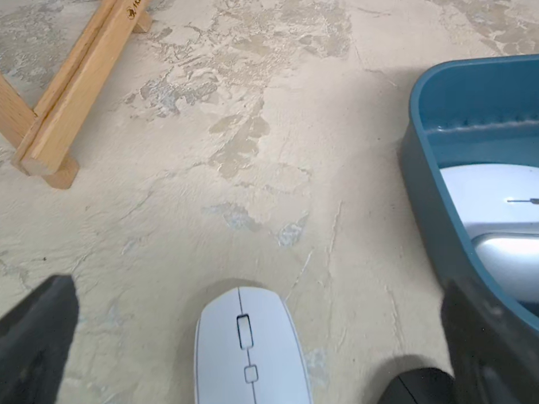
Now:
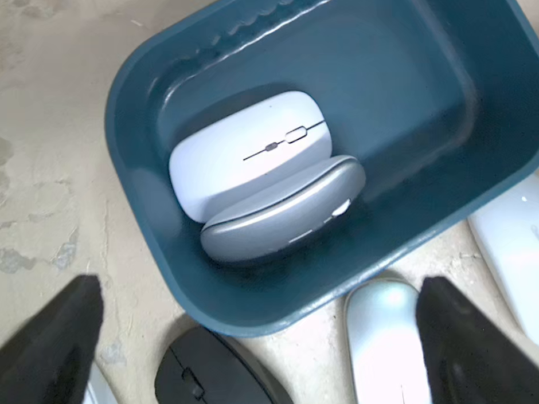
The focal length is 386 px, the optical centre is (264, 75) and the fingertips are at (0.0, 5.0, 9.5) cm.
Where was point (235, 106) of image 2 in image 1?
[493, 162]
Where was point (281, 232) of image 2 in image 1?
out of view
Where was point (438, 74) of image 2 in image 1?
out of view
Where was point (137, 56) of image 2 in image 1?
[438, 69]
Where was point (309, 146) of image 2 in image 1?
out of view
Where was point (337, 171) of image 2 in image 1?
out of view
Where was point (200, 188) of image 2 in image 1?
[468, 205]
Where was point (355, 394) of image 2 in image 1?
out of view
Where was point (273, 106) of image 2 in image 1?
[532, 171]
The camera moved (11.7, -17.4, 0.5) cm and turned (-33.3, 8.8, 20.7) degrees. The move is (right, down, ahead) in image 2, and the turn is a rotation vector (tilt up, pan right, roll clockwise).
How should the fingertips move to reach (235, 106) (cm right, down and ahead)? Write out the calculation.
Match in image 1: (493, 162)
Lens distortion: small
With the camera's turn undone = (493, 162) rotated by (33.3, -8.8, -20.7) degrees = (411, -145)
Parallax in y = -145 - 106 = -251 px
Pixels from centre = -145 - 75 = -220 px
Depth = (focal length × move down - pixels from centre × move ahead) / parallax = (386 × (-17.4) - (-220) × 0.5) / (-251) = (-6716.4 - (-110)) / (-251) = -6606.4 / (-251) = 26.3 cm
Right of the camera = (x - centre x) × depth / focal length = (235 - 264) × 26.3 / 386 = -2.0 cm
Down from the camera = (y - centre y) × depth / focal length = (106 - 75) × 26.3 / 386 = 2.1 cm
Offset = (right, down, depth) - fingertips = (-2.0, 2.1, 26.3) - (0.0, 5.0, 9.5) = (-2.0, -2.9, 16.8) cm
Would the fingertips close on that exact spot? no
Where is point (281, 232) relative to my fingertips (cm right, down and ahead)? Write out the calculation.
Match in image 1: out of view, so can't triangulate
Estimated depth ≈ 23.0 cm
Right of the camera ≈ 1.0 cm
Down from the camera ≈ 8.8 cm
Offset = (right, down, depth) - fingertips = (1.0, 8.8, 23.0) - (0.0, 5.0, 9.5) = (1.0, 3.8, 13.5) cm
Would the fingertips close on that exact spot? no
